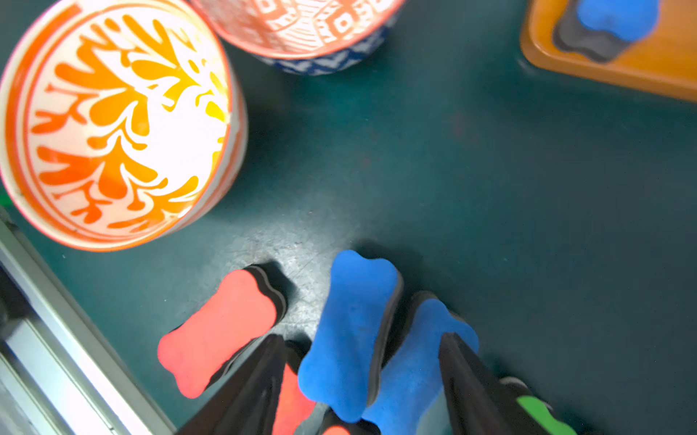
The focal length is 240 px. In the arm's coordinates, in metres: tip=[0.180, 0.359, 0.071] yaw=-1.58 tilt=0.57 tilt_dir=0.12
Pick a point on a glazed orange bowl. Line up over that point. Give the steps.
Glazed orange bowl: at (124, 114)
Where the gripper would land: (367, 326)
Gap right in the picture: about -0.142 m
Gap up in the picture: about 0.108 m
Picture right, in the arm's axes = (cos(yaw), sin(yaw)) = (cos(-1.58), sin(-1.58)) = (-0.009, -1.000)
Picture up, in the arm's axes = (-sin(yaw), cos(yaw)) = (1.000, -0.009)
Move = gap right * picture right + gap up * picture up = -0.142 * (-0.009, -1.000) + 0.108 * (1.000, -0.009) = (0.109, 0.141) m
Target = tip + move = (0.180, 0.359) + (0.109, 0.141) = (0.289, 0.500) m
Distance to move = sqrt(0.109^2 + 0.141^2) = 0.178 m
Already lined up (within 0.02 m)? 0.178 >= 0.02, so no
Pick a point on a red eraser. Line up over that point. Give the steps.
Red eraser: at (245, 309)
Where the gripper would land: (367, 326)
Gap right in the picture: about -0.071 m
Gap up in the picture: about 0.003 m
Picture right, in the arm's axes = (cos(yaw), sin(yaw)) = (cos(-1.58), sin(-1.58)) = (-0.009, -1.000)
Picture up, in the arm's axes = (-sin(yaw), cos(yaw)) = (1.000, -0.009)
Move = gap right * picture right + gap up * picture up = -0.071 * (-0.009, -1.000) + 0.003 * (1.000, -0.009) = (0.004, 0.071) m
Target = tip + move = (0.180, 0.359) + (0.004, 0.071) = (0.184, 0.430) m
Distance to move = sqrt(0.004^2 + 0.071^2) = 0.071 m
Already lined up (within 0.02 m)? 0.071 >= 0.02, so no
